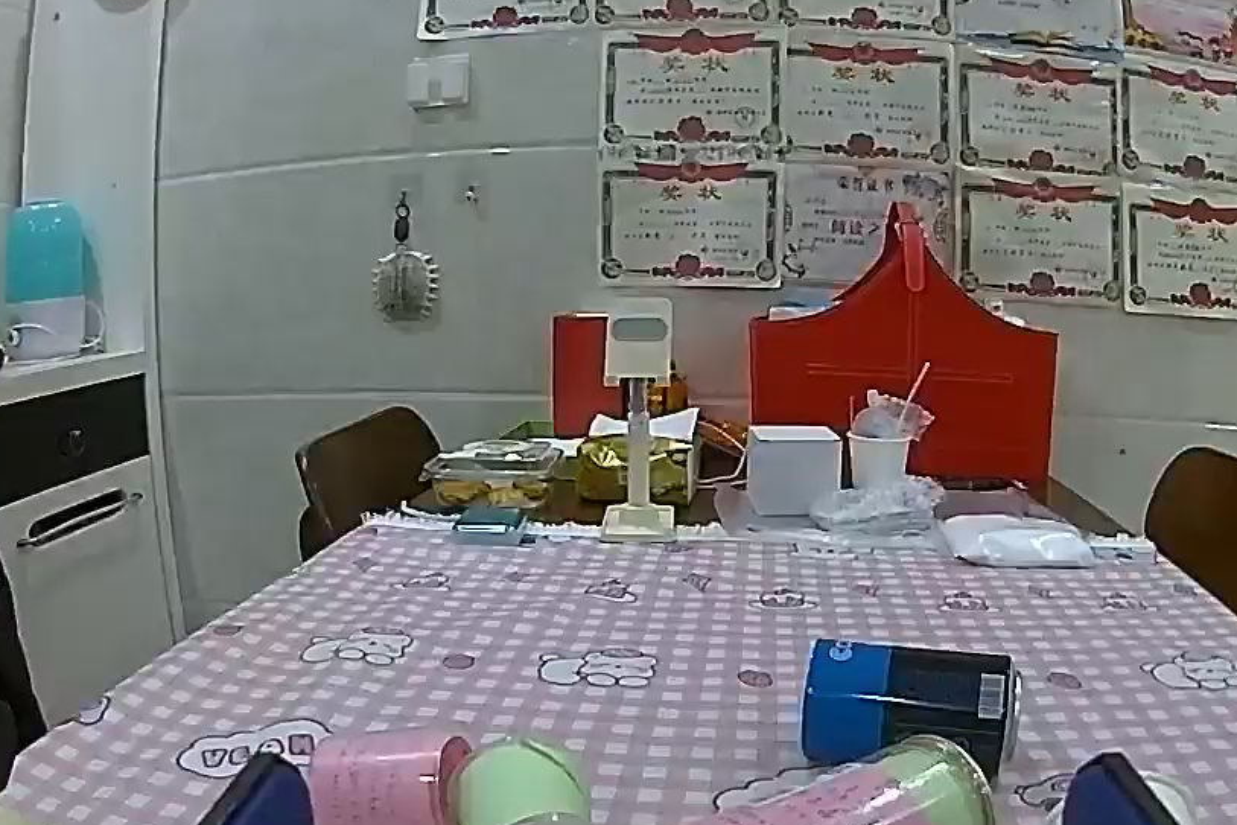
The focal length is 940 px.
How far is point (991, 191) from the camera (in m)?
1.337
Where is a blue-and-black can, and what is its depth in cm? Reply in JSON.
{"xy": [869, 691], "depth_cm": 47.2}
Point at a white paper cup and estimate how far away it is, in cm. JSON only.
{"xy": [878, 458], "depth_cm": 104.3}
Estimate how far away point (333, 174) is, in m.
1.420
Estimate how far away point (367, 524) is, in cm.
96.4
